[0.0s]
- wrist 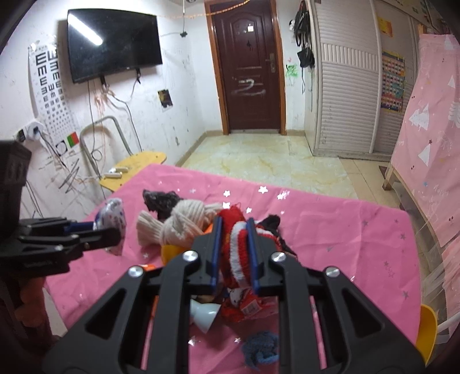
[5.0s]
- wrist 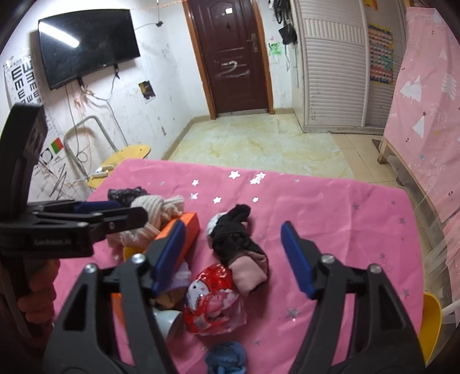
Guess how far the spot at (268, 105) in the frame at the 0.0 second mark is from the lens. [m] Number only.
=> 2.21
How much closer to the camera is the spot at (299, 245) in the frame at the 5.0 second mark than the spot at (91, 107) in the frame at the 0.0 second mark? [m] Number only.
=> 0.68
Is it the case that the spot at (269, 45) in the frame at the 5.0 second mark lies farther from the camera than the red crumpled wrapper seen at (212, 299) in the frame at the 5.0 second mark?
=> Yes
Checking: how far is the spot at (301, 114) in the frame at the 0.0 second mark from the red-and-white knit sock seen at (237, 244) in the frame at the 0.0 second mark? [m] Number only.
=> 2.44
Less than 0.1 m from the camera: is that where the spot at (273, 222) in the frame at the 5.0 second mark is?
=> No
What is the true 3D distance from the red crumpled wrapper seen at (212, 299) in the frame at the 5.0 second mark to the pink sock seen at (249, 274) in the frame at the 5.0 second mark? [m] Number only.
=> 0.04
